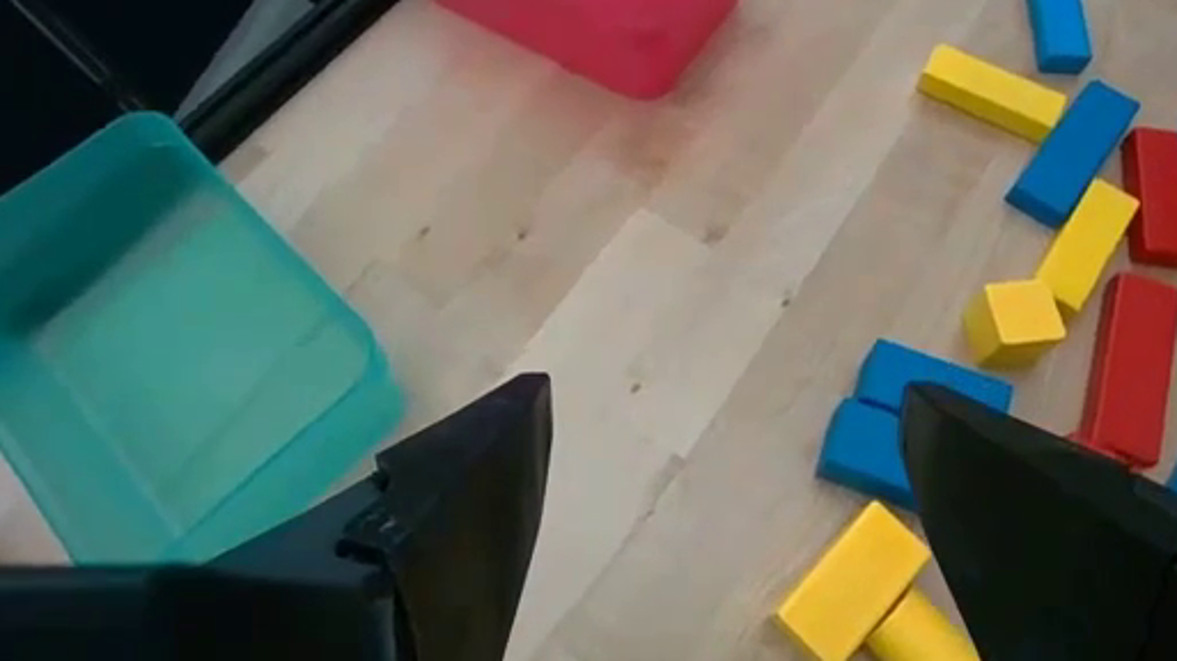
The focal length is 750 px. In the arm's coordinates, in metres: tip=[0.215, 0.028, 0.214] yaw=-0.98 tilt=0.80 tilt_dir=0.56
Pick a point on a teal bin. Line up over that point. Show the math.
Teal bin: at (164, 363)
Spot straight below the gripper: (675, 571)
Gap right in the picture ≈ -0.245 m
Gap up in the picture ≈ 0.093 m
Picture right, in the arm's axes = (cos(yaw), sin(yaw)) = (cos(-0.98), sin(-0.98)) = (0.557, -0.830)
Picture up, in the arm's axes = (-sin(yaw), cos(yaw)) = (0.830, 0.557)
Move = gap right × picture right + gap up × picture up = -0.245 × (0.557, -0.830) + 0.093 × (0.830, 0.557) = (-0.059, 0.255) m
Goal = tip + move = (0.215, 0.028) + (-0.059, 0.255) = (0.156, 0.283) m
Distance to move = √((-0.059)² + 0.255²) = 0.262 m
Lined up to begin with (within 0.02 m)? 0.262 ≥ 0.02, so no
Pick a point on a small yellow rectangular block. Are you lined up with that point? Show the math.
Small yellow rectangular block: at (1086, 239)
Spot straight below the gripper: (675, 571)
Gap right in the picture ≈ 0.204 m
Gap up in the picture ≈ 0.151 m
Picture right, in the arm's axes = (cos(yaw), sin(yaw)) = (cos(-0.98), sin(-0.98)) = (0.557, -0.830)
Picture up, in the arm's axes = (-sin(yaw), cos(yaw)) = (0.830, 0.557)
Move = gap right × picture right + gap up × picture up = 0.204 × (0.557, -0.830) + 0.151 × (0.830, 0.557) = (0.239, -0.085) m
Goal = tip + move = (0.215, 0.028) + (0.239, -0.085) = (0.454, -0.057) m
Distance to move = √(0.239² + (-0.085)²) = 0.254 m
Lined up (within 0.02 m)? 0.254 ≥ 0.02, so no
